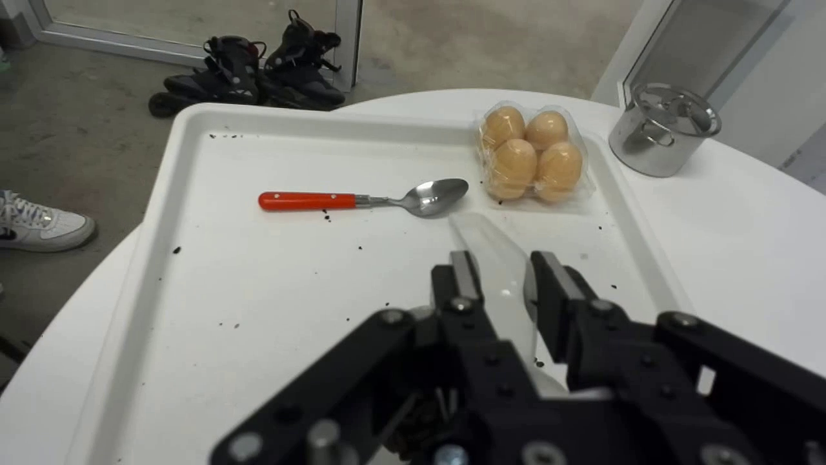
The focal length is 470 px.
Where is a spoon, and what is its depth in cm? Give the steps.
Pixel: (431, 197)
Edges: (265, 210), (463, 195)
Span in the image = sqrt((463 - 265)**2 + (210 - 195)**2) = 199 px
Physical span ~ 17.9 cm
Depth = focal length * physical span / span in the image = 470 * 17.9 / 199 = 42.3 cm
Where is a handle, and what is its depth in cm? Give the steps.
Pixel: (273, 201)
Edges: (258, 201), (355, 201)
Span in the image = 355 - 258 = 97 px
Physical span ~ 8.4 cm
Depth = focal length * physical span / span in the image = 470 * 8.4 / 97 = 40.7 cm
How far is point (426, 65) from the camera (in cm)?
187.3
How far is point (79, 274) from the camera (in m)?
1.078
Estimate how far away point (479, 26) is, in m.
2.137
